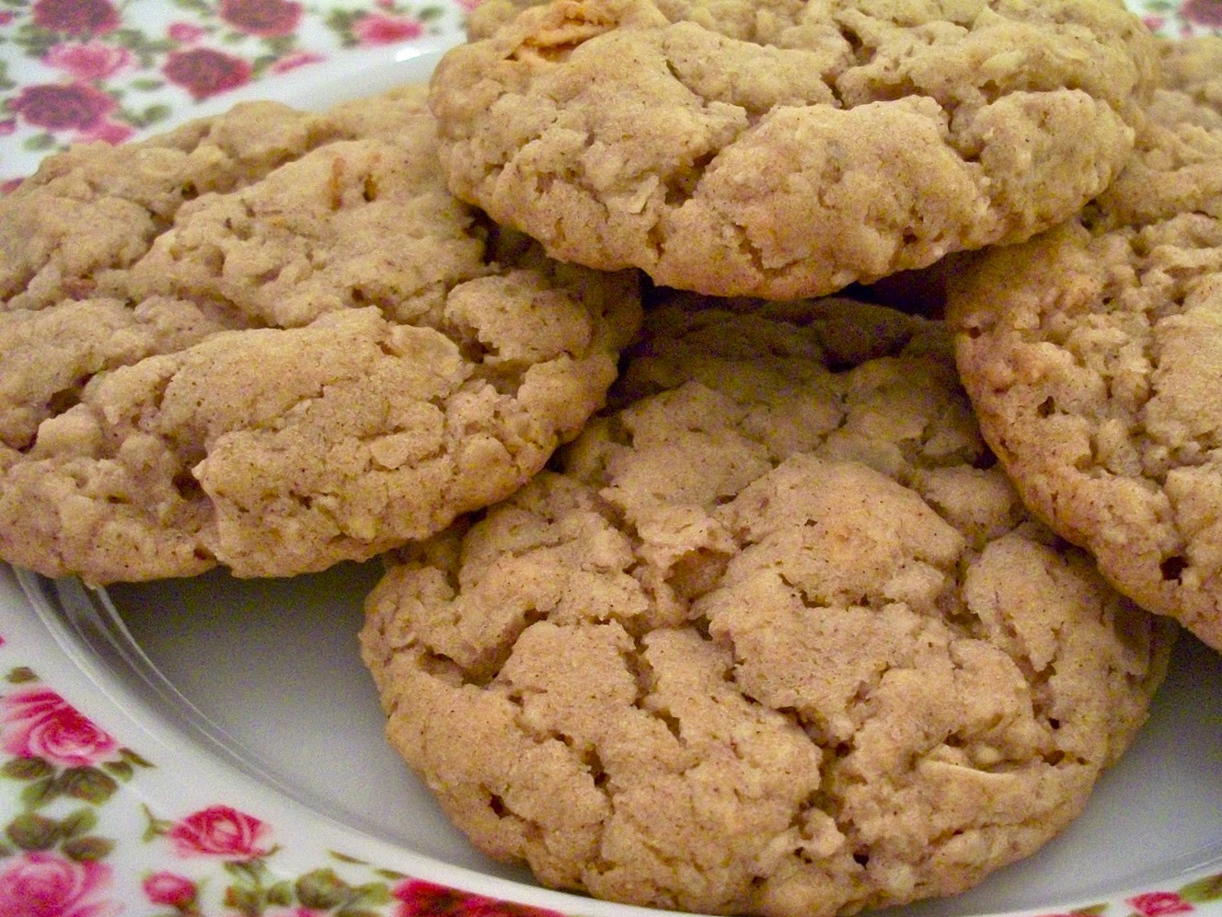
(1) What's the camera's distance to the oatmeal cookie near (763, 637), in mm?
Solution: 169 millimeters
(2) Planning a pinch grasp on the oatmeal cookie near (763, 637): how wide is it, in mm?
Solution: 77 millimeters
